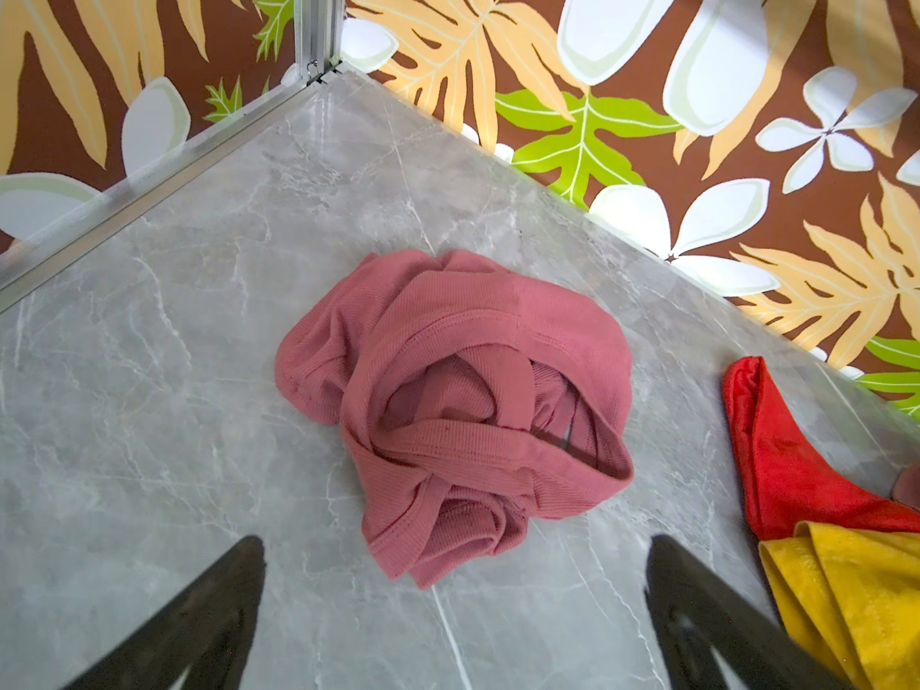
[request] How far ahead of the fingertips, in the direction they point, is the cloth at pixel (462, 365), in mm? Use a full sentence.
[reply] The along-axis distance from the fingertips to the cloth at pixel (462, 365) works out to 131 mm.
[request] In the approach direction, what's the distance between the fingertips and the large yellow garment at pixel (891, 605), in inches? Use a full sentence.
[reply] Along the gripper's pointing direction, the large yellow garment at pixel (891, 605) lies ahead of the fingertips by 2.8 in.
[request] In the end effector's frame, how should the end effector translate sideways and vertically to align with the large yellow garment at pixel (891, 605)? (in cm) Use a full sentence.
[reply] Aligning the claw with the large yellow garment at pixel (891, 605) in the tool frame takes 25.5 cm right and 14.1 cm down.
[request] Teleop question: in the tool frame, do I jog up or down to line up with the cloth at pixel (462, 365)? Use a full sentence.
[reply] In the gripper's frame, pointing straight at the cloth at pixel (462, 365) requires the gripper to move down.
